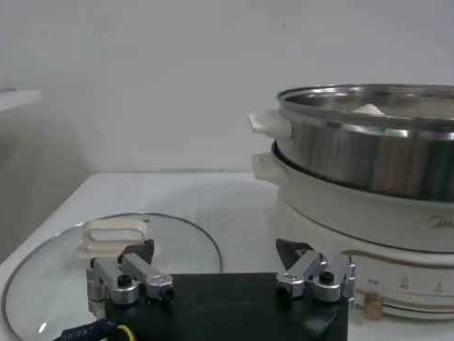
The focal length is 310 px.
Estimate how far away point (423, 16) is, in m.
0.612
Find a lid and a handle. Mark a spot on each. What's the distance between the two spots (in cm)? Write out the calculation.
Lid: pixel (44, 299), depth ≈ 36.7 cm
Handle: pixel (270, 124), depth ≈ 36.1 cm
Offset across the image ≈ 34.5 cm
Depth offset = 36.7 - 36.1 = 0.6 cm
Total distance = sqrt(offset across the image^2 + depth offset^2) = sqrt(34.5^2 + 0.6^2) = 34.5 cm
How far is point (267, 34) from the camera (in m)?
0.637
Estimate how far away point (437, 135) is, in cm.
24.8
